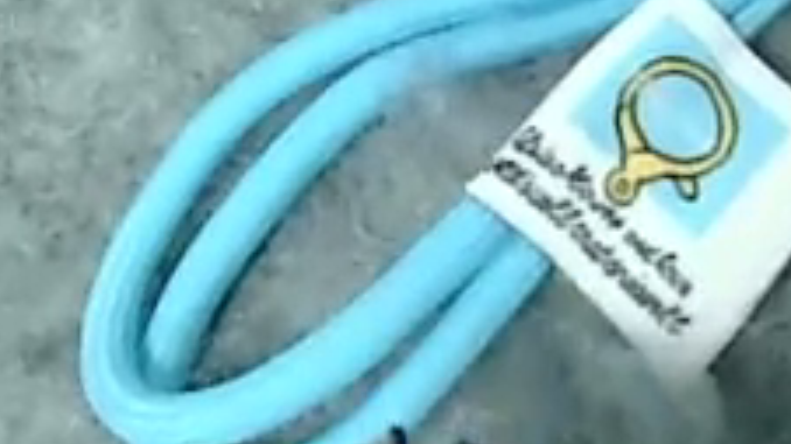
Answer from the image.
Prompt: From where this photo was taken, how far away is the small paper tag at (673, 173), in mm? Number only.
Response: 153

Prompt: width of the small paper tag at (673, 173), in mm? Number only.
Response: 28

